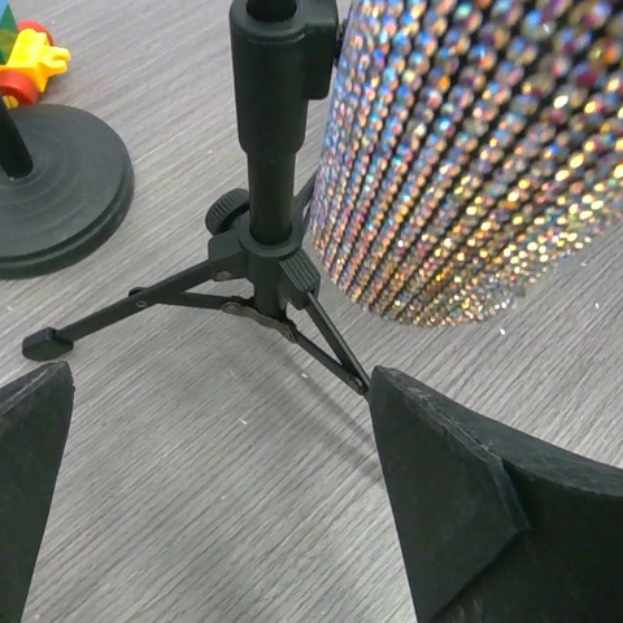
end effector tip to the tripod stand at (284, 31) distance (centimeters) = 9
